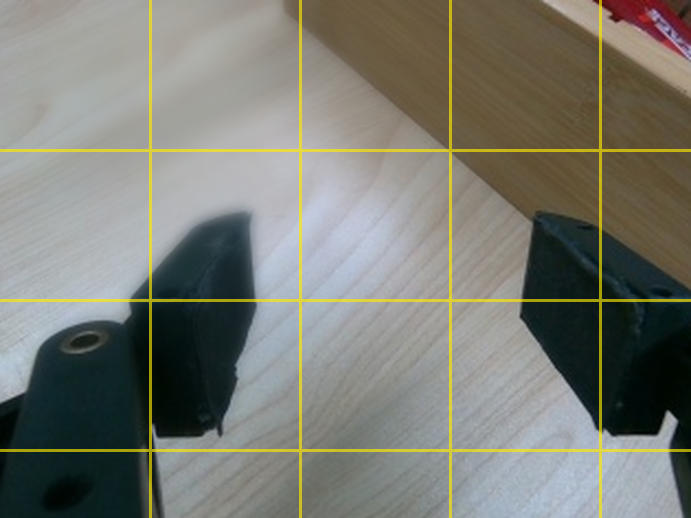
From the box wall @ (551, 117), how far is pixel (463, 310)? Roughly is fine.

around 7 cm

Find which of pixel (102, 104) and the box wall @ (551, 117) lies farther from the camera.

pixel (102, 104)

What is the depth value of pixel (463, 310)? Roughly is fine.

around 17 cm

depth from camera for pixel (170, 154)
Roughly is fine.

around 19 cm

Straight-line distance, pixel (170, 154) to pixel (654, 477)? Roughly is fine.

around 20 cm

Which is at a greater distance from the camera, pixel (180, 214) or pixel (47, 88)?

pixel (47, 88)

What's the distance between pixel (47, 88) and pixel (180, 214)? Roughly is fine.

around 9 cm

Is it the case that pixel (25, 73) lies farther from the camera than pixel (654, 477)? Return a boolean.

true

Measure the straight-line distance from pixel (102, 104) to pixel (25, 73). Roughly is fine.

around 4 cm

